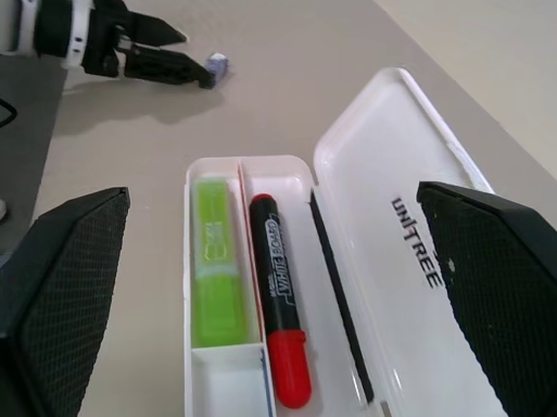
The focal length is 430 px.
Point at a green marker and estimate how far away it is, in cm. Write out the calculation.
Location: (218, 297)
Edge pixels: (194, 263), (236, 263)
Apparent size = 236 - 194 = 42 px
Actual size ≈ 2.5 cm
Distance from the camera = focal length × actual size / apparent size = 430 × 2.5 / 42 = 25.6 cm
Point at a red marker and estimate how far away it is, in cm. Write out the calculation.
Location: (286, 338)
Edge pixels: (262, 303), (293, 299)
Apparent size = √((293 - 262)² + (303 - 299)²) = 31 px
Actual size ≈ 1.7 cm
Distance from the camera = focal length × actual size / apparent size = 430 × 1.7 / 31 = 23.6 cm
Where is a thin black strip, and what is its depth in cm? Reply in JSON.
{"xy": [327, 249], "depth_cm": 26.8}
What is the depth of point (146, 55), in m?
0.363
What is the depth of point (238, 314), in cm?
22.8
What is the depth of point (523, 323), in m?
0.066
